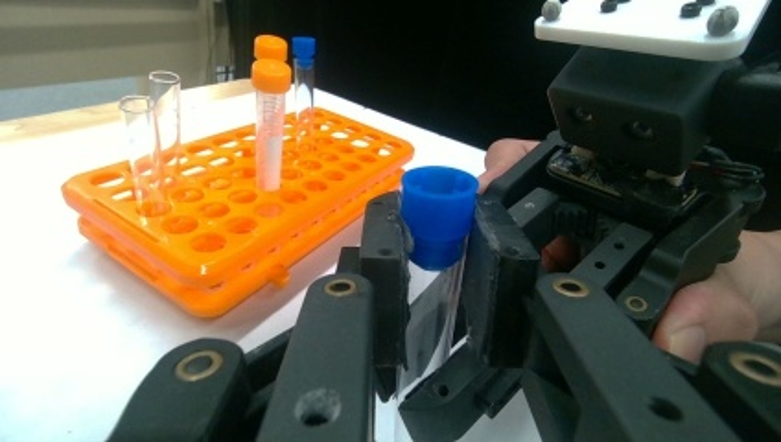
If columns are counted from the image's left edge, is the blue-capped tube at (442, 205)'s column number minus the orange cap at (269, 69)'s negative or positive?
Positive
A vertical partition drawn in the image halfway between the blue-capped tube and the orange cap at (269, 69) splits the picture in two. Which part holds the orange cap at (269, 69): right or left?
Left
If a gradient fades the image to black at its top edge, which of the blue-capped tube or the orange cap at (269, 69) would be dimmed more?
The orange cap
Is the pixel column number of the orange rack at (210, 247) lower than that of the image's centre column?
Yes
